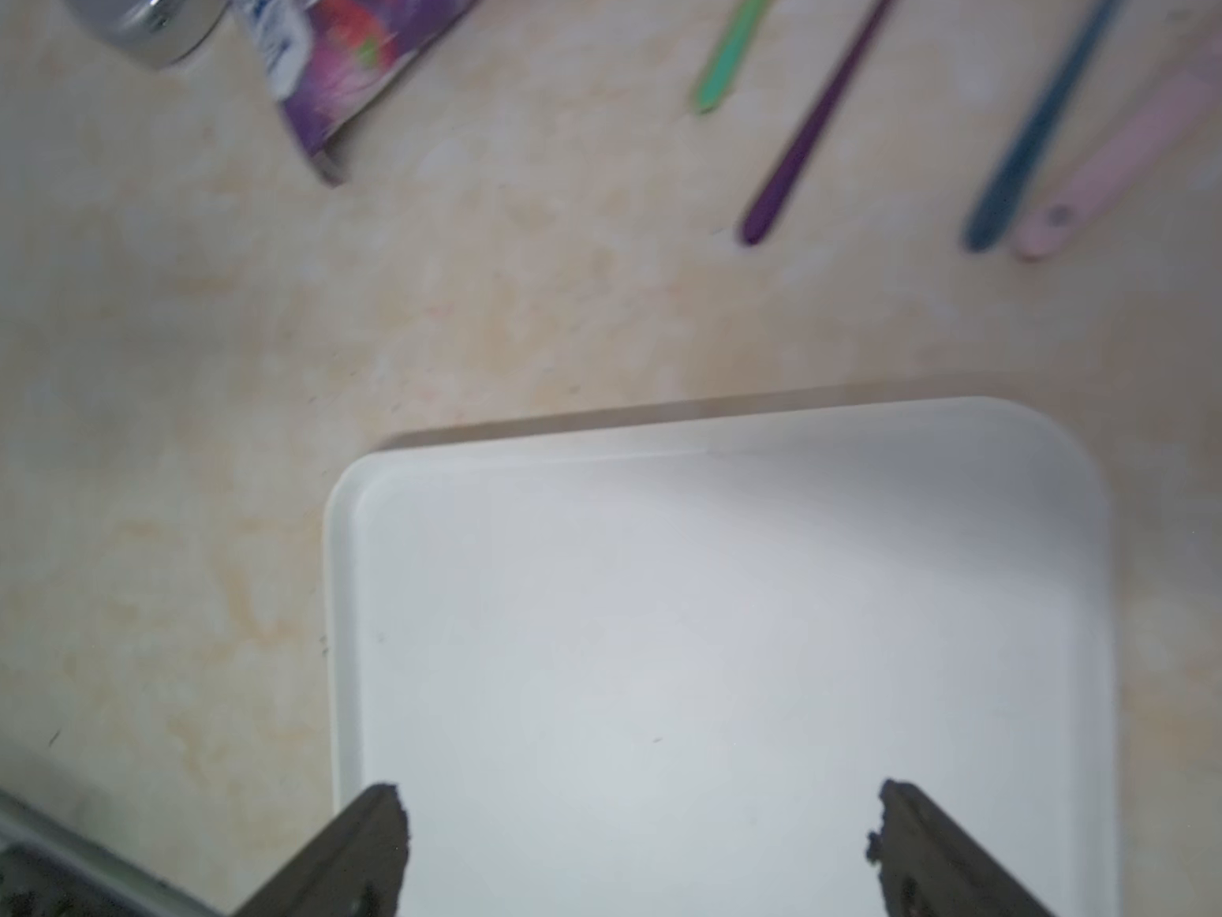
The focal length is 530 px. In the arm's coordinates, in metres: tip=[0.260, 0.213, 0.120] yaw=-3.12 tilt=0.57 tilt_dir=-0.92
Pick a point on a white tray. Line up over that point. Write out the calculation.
White tray: pixel (716, 564)
Going straight down, the gripper lands at: (768, 621)
Error right in the image ≈ -0.020 m
Error up in the image ≈ 0.018 m
Image right, in the arm's axes = (cos(yaw), sin(yaw)) = (cos(-3.12), sin(-3.12)) = (-1.000, -0.022)
Image up, in the arm's axes = (-sin(yaw), cos(yaw)) = (0.022, -1.000)
Move = error right × image right + error up × image up = -0.020 × (-1.000, -0.022) + 0.018 × (0.022, -1.000) = (0.020, -0.018) m
New position = tip + move = (0.260, 0.213) + (0.020, -0.018) = (0.280, 0.195) m
Distance to move = √(0.020² + (-0.018)²) = 0.027 m
Already lined up (within 0.02 m)? 0.027 ≥ 0.02, so no
